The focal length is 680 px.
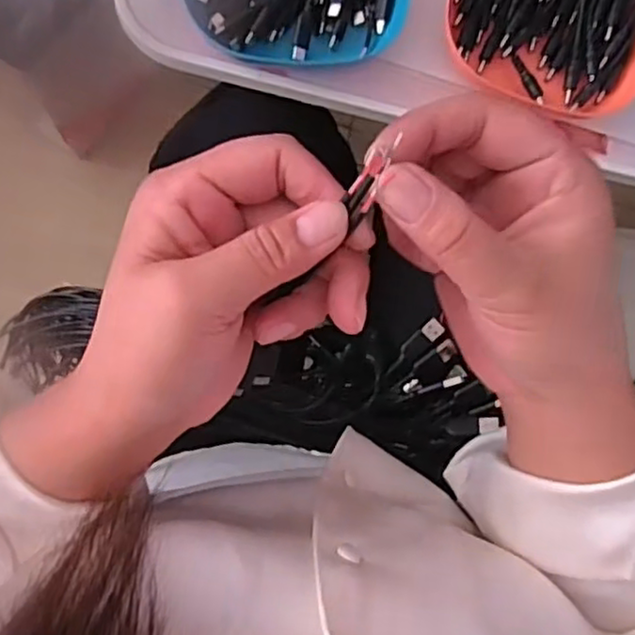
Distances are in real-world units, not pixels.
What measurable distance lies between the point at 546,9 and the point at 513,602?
0.36 metres

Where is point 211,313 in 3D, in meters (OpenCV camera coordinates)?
(-0.034, -0.001, 0.211)

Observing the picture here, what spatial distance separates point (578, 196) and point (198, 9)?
0.28 metres

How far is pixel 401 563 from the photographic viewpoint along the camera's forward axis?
28.3 cm

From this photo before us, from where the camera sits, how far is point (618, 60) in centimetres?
44.7

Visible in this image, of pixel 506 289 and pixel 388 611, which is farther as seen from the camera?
pixel 388 611

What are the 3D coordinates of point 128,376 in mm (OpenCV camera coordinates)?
(-62, 20, 221)

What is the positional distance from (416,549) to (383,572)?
26mm

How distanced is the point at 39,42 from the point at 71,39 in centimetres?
3.4

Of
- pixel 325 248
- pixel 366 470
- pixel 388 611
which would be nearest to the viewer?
pixel 325 248

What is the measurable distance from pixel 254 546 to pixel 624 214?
39.10 inches

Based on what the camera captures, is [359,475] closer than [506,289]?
No

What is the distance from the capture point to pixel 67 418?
236mm

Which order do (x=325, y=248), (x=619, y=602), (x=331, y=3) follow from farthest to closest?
(x=331, y=3) → (x=619, y=602) → (x=325, y=248)

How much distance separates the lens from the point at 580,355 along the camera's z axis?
0.795ft

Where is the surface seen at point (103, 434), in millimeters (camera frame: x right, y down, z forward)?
(-74, 41, 233)

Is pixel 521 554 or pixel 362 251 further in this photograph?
pixel 521 554

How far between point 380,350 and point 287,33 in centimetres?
22.1

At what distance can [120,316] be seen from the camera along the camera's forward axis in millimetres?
221

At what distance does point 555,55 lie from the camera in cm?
45.0

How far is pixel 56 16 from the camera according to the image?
27.81 inches

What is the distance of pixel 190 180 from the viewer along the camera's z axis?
0.22 meters

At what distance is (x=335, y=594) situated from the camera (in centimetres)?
25.3
